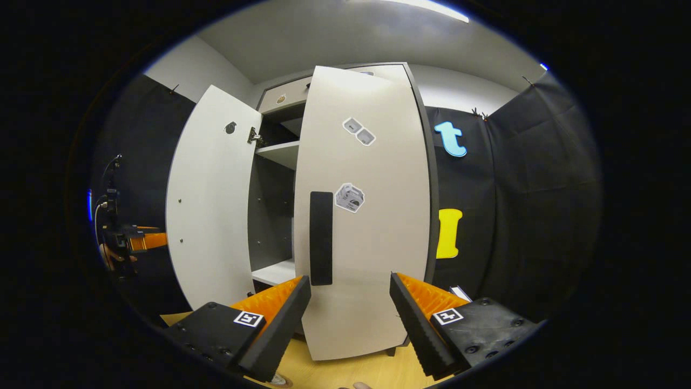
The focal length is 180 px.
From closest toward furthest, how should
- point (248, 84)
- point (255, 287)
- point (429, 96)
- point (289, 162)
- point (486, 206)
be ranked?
point (255, 287)
point (289, 162)
point (486, 206)
point (429, 96)
point (248, 84)

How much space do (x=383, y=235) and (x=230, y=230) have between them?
39.2 centimetres

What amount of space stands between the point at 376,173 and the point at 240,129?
1.375ft

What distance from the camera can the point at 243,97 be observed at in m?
1.334

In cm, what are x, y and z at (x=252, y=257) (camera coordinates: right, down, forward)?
(-29.6, 21.0, 45.3)

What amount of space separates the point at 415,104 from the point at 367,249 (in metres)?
0.398

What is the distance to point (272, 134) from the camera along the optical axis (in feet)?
1.797

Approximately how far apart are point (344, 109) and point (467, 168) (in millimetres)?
875

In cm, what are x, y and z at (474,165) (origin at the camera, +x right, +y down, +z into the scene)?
(76.0, -22.6, 80.2)

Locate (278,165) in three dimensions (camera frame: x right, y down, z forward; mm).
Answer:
(-257, -145, 600)

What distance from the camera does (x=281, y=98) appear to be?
45.6cm

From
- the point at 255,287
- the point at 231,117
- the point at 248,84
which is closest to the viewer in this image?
the point at 231,117

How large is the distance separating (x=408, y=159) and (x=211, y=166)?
45.9cm

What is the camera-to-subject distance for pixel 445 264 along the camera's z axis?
0.810 meters

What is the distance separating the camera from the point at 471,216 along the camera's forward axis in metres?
0.790

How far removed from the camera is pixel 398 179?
0.314 m

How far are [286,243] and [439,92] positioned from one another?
1544mm

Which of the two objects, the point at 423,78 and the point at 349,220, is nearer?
the point at 349,220

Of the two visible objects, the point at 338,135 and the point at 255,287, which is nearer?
the point at 338,135

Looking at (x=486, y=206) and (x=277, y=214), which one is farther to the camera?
(x=486, y=206)

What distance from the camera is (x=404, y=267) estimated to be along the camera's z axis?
0.299 m

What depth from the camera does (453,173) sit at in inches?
33.10

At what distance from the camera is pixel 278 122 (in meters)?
0.556
